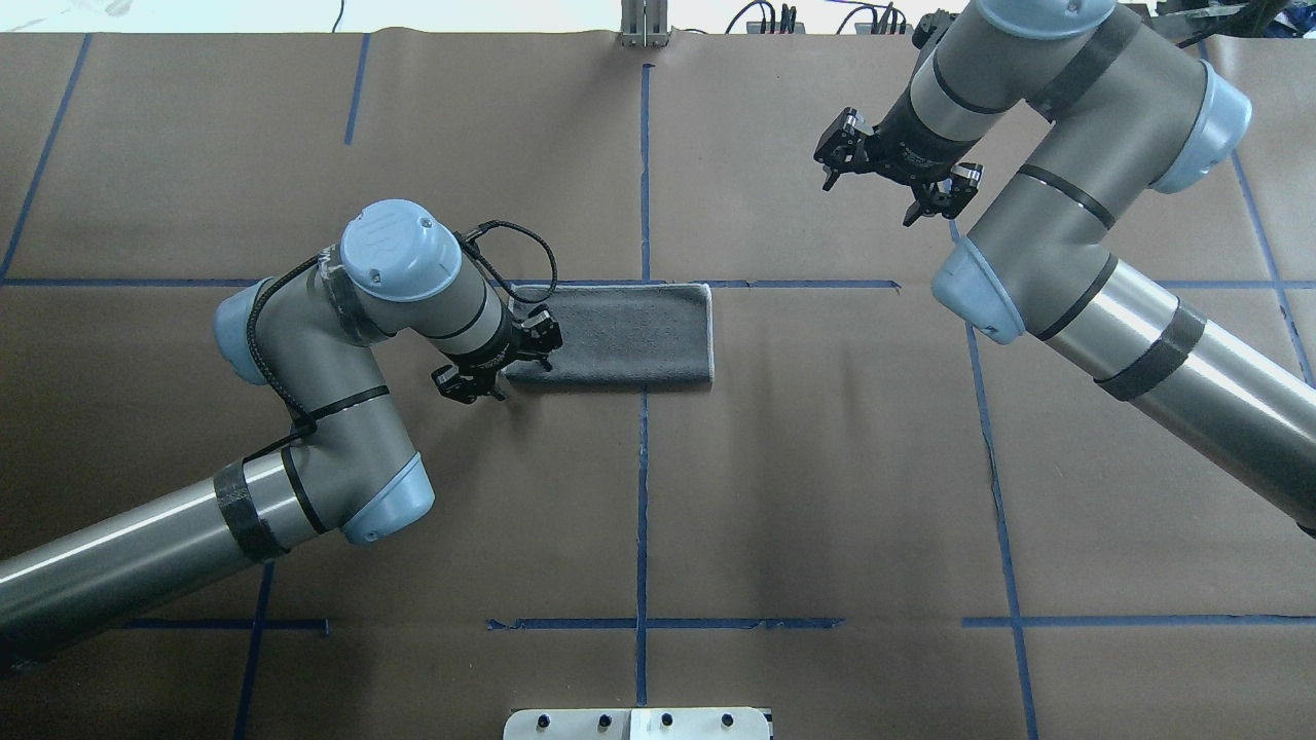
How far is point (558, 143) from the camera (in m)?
0.97
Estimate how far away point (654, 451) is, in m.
0.82
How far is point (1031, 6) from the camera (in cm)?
44.9
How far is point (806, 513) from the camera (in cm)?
79.7
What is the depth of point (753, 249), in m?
0.92
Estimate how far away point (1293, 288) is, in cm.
90.0
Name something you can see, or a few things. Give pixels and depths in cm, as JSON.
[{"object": "aluminium frame post", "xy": [644, 23], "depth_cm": 99.1}]
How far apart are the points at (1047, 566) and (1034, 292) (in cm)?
42.6
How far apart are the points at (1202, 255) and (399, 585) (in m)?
1.05
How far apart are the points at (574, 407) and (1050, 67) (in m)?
0.57
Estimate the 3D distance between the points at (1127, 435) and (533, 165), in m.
0.80
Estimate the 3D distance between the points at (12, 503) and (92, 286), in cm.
27.0
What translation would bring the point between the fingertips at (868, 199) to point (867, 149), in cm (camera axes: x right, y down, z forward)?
-2.4, -2.8, -8.1
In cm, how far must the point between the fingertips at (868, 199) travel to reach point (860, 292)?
16.7
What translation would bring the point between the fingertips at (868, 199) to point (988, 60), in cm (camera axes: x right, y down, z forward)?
0.8, -3.5, -26.0
